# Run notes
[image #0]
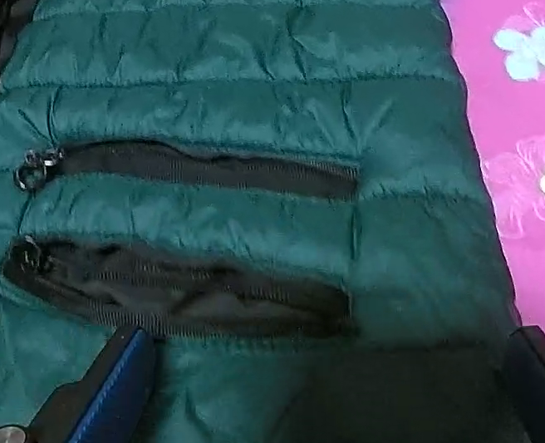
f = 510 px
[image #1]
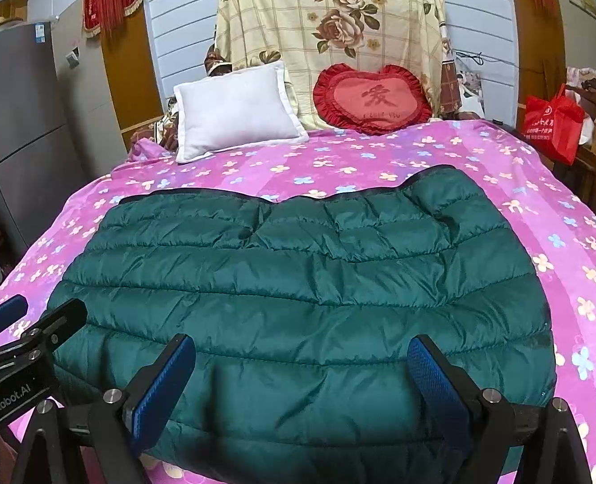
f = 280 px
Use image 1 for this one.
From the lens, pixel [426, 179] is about 24 cm away.
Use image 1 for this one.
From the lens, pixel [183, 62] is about 108 cm away.
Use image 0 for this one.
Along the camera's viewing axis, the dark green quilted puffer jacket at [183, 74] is 19 cm out.
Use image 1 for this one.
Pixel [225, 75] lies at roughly 88 cm from the camera.
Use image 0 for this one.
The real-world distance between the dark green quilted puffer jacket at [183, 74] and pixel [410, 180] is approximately 10 cm.
